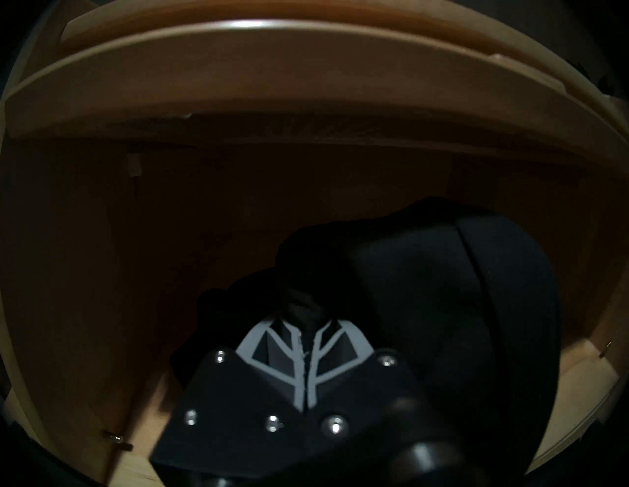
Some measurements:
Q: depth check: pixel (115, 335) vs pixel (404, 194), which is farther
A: pixel (404, 194)
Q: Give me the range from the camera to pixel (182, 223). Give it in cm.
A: 20.9 cm
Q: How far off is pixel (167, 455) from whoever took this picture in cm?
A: 4.1 cm
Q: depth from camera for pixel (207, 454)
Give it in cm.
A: 4.3 cm
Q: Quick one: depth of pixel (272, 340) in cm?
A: 9.1 cm
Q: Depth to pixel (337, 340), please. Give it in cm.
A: 9.2 cm
